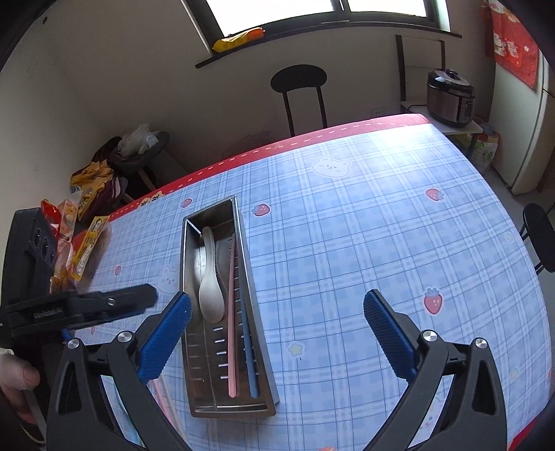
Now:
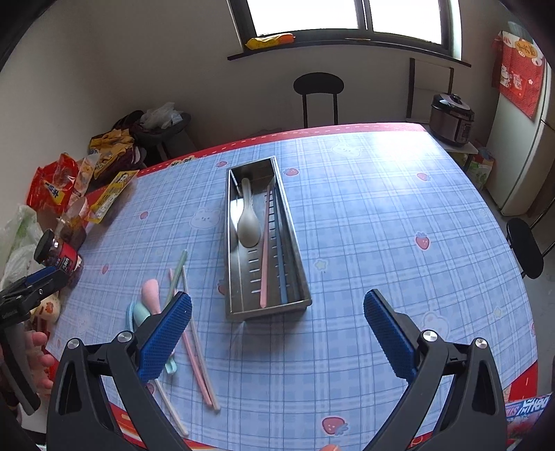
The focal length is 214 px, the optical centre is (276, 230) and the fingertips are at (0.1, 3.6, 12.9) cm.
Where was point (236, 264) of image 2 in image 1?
[200, 345]
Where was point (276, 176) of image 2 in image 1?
[237, 225]
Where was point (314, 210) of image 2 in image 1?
[288, 269]
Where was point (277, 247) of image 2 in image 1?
[243, 324]
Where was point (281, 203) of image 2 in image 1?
[243, 264]
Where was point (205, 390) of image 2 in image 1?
out of view
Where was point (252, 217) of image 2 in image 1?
[214, 285]
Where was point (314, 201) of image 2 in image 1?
[289, 255]
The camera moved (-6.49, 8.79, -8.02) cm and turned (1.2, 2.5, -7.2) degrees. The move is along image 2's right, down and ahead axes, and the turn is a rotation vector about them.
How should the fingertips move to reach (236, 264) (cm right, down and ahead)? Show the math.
Match in image 1: (200, 345)
Lens distortion: too large to triangulate
Estimated depth ≈ 29.9 cm
Right of the camera = (x - centre x) × depth / focal length = (236 - 276) × 29.9 / 214 = -5.6 cm
Down from the camera = (y - centre y) × depth / focal length = (264 - 230) × 29.9 / 214 = 4.8 cm
Offset = (right, down, depth) - fingertips = (-5.6, 4.8, 29.9) - (0.1, 3.6, 12.9) = (-5.7, 1.2, 17.0) cm
Between the fingers? no
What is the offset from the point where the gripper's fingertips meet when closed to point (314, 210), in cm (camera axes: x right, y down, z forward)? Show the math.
Match in image 1: (288, 269)
Lens distortion: small
Corrected for the turn = (288, 269) rotated by (-1.2, -2.5, 7.2) degrees = (273, 274)
Disparity in y = 274 - 210 = 64 px
Pixels from centre = 274 - 230 = 44 px
Depth = (focal length × move down - pixels from centre × move ahead) / disparity = (214 × 8.79 - 44 × (-8.02)) / 64 = (1881.06 - (-352.88)) / 64 = 2233.94 / 64 = 34.9 cm
Right of the camera = (x - centre x) × depth / focal length = (314 - 276) × 34.9 / 214 = 6.2 cm
Down from the camera = (y - centre y) × depth / focal length = (210 - 230) × 34.9 / 214 = -3.3 cm
Offset = (right, down, depth) - fingertips = (6.2, -3.3, 34.9) - (0.1, 3.6, 12.9) = (6.1, -6.9, 22.0) cm
Between the fingers? no
